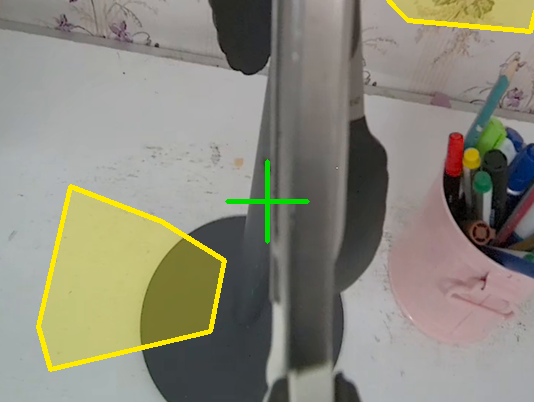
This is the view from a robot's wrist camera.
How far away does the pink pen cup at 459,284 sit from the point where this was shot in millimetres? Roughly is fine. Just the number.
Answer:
315
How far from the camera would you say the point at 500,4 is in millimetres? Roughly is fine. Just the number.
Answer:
451
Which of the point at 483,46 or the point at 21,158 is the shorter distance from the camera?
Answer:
point at 21,158
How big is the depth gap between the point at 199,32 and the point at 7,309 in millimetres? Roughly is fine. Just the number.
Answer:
148
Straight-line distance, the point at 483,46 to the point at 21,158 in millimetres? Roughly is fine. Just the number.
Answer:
439
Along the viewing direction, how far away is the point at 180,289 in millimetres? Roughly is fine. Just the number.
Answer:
377
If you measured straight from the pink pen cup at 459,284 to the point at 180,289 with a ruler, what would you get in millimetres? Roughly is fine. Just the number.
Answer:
191
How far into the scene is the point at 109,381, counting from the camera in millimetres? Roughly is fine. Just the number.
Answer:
349
